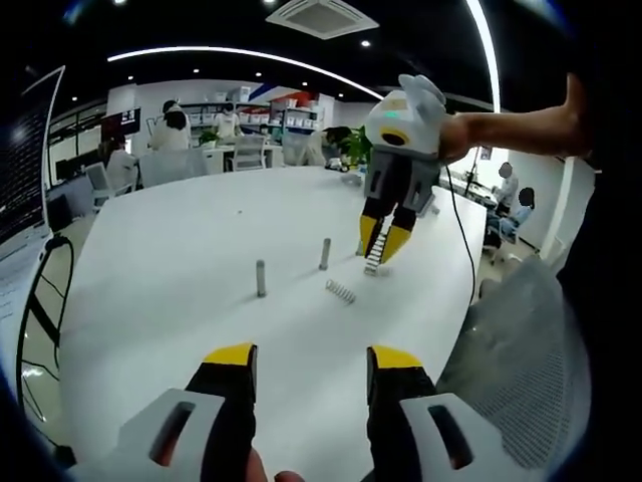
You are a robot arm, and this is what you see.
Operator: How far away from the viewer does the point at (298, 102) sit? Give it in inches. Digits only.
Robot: 216
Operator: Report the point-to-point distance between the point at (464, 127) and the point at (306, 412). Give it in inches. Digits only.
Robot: 15
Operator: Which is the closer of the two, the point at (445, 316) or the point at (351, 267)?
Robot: point at (445, 316)
